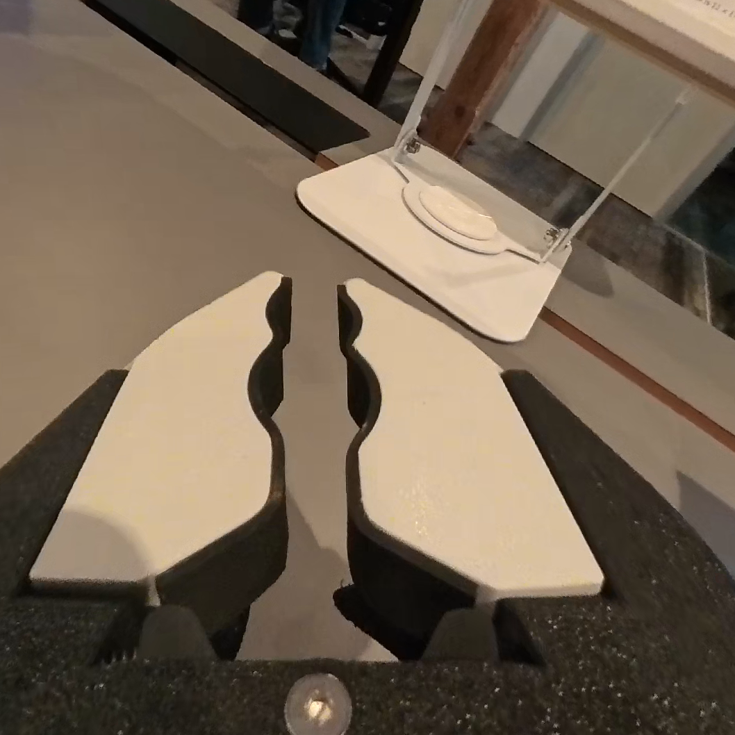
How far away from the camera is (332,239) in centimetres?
32.5

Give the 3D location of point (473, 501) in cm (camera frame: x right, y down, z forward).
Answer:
(1.3, 1.7, 7.5)

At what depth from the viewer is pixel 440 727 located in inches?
1.99

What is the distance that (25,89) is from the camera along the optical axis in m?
0.29

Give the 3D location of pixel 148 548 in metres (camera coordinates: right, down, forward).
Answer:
(-0.026, 0.021, 0.066)

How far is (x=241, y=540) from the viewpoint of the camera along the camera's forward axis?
0.223 feet

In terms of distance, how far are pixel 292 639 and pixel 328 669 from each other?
4.81 inches

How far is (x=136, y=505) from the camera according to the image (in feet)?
0.23

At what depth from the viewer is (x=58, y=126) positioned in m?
0.28

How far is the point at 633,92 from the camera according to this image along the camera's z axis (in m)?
3.26

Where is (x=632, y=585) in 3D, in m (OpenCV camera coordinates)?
(0.029, 0.024, 0.068)

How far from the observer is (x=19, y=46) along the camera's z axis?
1.050 ft

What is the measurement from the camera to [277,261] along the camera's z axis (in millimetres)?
284
